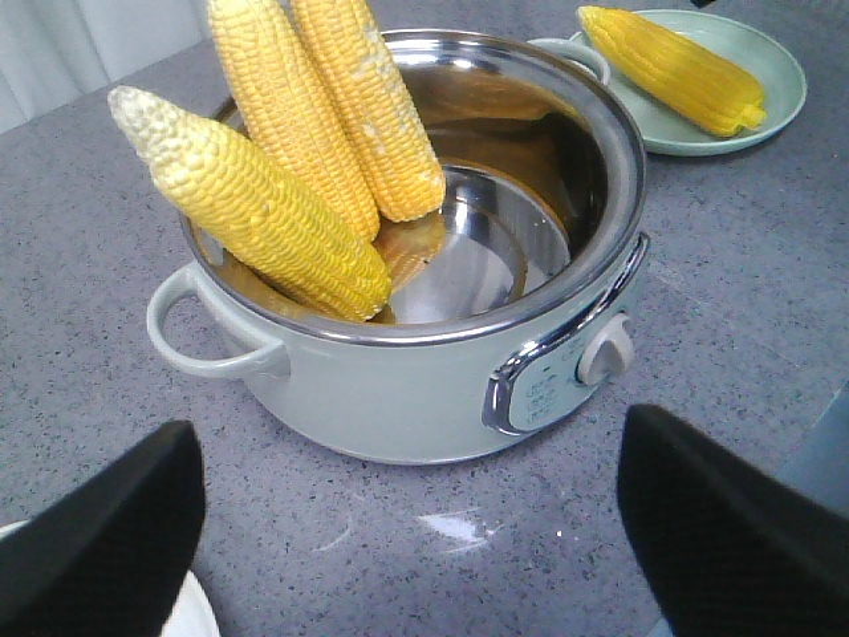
<question>Where does the leaning cob sit, left or right, with respect to the gripper?</question>
<answer>Left</answer>
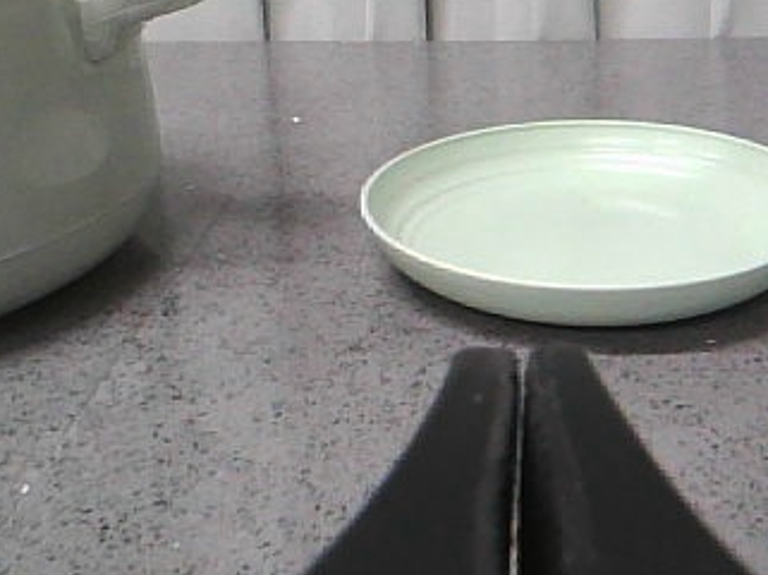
<question>Where does the green plate seen at 596,219 sit, left or right, with respect to the gripper?</question>
<answer>Right</answer>
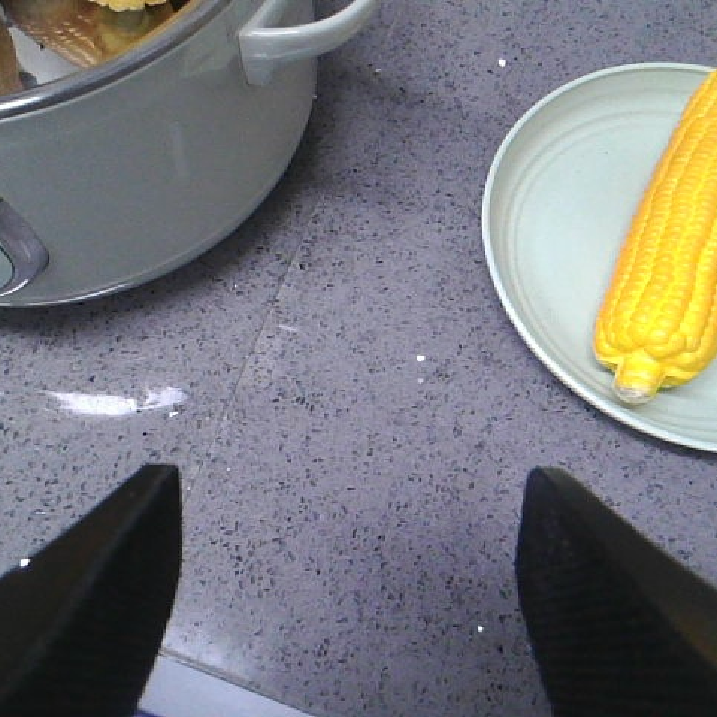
<question>Where does the green plate seen at 535,226 sit, left or right, with respect to the gripper?</question>
<answer>Right</answer>
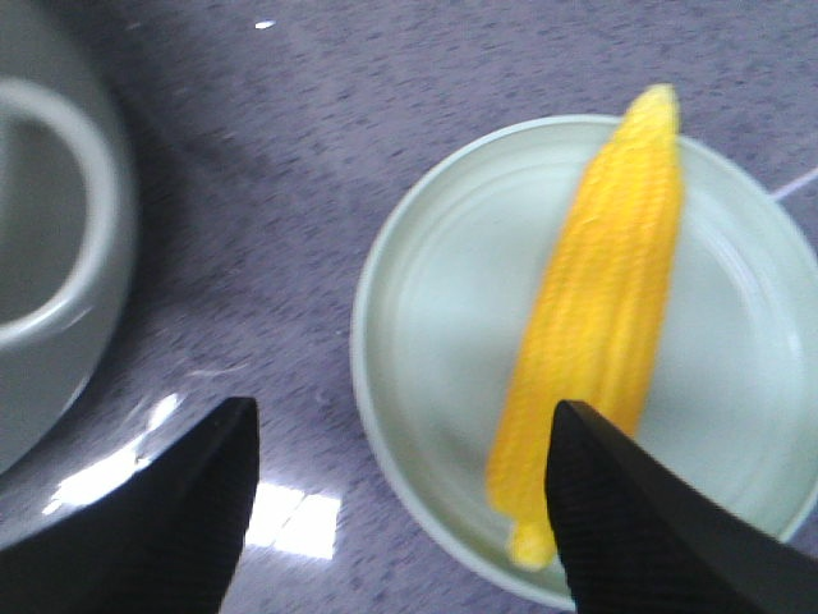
<question>Where does the cob sit, left or right, with respect to the gripper?</question>
<answer>Right</answer>
